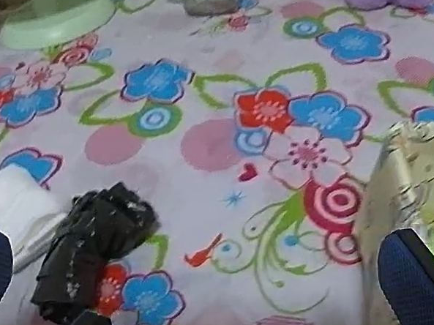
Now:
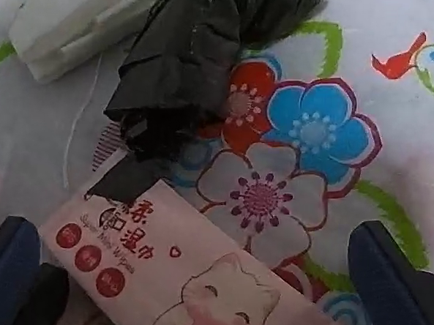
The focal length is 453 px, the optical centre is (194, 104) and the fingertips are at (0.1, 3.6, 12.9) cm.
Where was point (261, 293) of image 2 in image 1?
out of view
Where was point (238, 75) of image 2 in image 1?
[107, 273]
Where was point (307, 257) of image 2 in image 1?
out of view
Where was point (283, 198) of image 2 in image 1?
out of view
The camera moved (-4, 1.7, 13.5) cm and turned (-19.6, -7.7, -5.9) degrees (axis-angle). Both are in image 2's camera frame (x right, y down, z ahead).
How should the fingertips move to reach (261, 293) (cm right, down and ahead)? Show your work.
In image 1: out of view, so can't triangulate
Estimated depth ≈ 11.1 cm
Right of the camera ≈ 1.8 cm
Down from the camera ≈ 5.0 cm
Offset = (right, down, depth) − fingertips = (1.8, 5.0, 11.1) − (0.1, 3.6, 12.9) = (1.7, 1.4, -1.8) cm
Is that point where the fingertips would close? yes
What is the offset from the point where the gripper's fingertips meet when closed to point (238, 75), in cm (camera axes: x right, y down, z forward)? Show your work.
In image 1: (107, 273)
Lens distortion: too large to triangulate
Estimated depth ≈ 16.8 cm
Right of the camera = (x − centre x) × depth ÷ focal length = (238 − 194) × 16.8 ÷ 453 = 1.6 cm
Down from the camera = (y − centre y) × depth ÷ focal length = (75 − 104) × 16.8 ÷ 453 = -1.1 cm
Offset = (right, down, depth) − fingertips = (1.6, -1.1, 16.8) − (0.1, 3.6, 12.9) = (1.5, -4.7, 3.9) cm
Is that point where the fingertips would close? no
